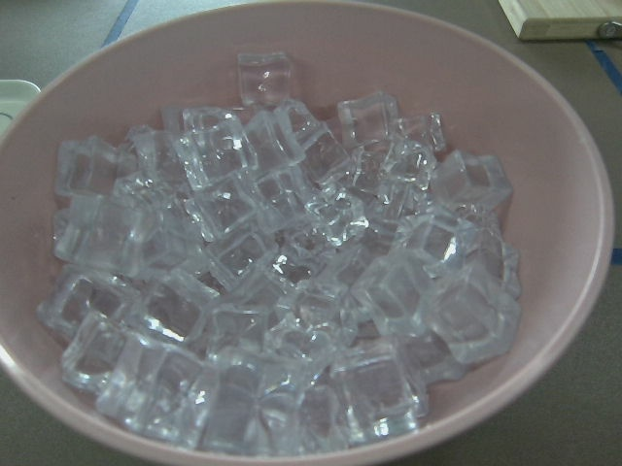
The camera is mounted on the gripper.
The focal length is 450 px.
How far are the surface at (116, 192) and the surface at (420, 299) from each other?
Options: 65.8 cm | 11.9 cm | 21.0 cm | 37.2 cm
11.9 cm
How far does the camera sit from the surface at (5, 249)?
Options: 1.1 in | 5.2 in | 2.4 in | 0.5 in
5.2 in
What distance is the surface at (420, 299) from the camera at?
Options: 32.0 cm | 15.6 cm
15.6 cm
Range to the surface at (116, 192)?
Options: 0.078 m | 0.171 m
0.171 m
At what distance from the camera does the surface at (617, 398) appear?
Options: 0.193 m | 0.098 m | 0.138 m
0.193 m
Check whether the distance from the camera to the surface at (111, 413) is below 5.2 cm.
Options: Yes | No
No
